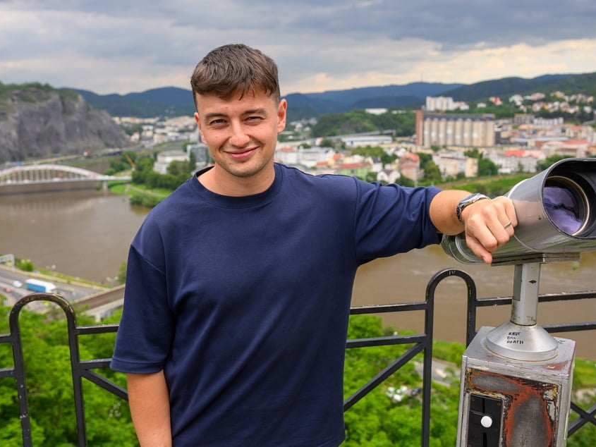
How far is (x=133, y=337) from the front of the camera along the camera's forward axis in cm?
92

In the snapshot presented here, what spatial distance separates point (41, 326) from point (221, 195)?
26.6 feet

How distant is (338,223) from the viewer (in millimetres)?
948

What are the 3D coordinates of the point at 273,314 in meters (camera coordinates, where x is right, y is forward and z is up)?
(-0.04, 0.89, -0.14)

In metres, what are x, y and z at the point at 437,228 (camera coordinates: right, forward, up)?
(0.22, 0.92, -0.01)

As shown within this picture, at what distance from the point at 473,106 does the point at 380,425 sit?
228ft

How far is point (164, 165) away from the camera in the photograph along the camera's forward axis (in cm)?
4515

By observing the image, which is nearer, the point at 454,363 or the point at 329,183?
the point at 329,183

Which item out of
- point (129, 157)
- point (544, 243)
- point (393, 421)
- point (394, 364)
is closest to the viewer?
point (544, 243)

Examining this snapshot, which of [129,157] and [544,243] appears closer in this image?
[544,243]

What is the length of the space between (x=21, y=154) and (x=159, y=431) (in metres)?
58.9

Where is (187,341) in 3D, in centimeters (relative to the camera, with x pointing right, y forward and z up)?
(-18, 93, -19)

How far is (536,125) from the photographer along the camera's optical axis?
5449 centimetres

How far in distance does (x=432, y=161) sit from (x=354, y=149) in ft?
32.9

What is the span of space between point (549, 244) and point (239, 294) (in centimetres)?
45

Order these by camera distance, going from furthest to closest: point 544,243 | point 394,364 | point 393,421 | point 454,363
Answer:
point 454,363
point 393,421
point 394,364
point 544,243

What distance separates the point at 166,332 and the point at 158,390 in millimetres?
103

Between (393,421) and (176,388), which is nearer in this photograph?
(176,388)

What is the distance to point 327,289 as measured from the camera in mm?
933

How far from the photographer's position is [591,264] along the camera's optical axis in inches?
605

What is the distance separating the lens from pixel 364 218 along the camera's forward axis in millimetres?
957

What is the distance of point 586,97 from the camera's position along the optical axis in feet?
193

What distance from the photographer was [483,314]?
1078 centimetres
